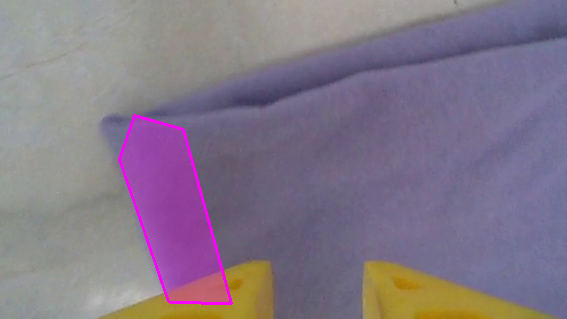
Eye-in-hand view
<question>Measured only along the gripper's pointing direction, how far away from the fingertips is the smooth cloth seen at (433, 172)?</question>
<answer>2.1 inches.</answer>
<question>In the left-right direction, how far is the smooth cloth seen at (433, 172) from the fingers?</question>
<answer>Right by 1.5 inches.</answer>
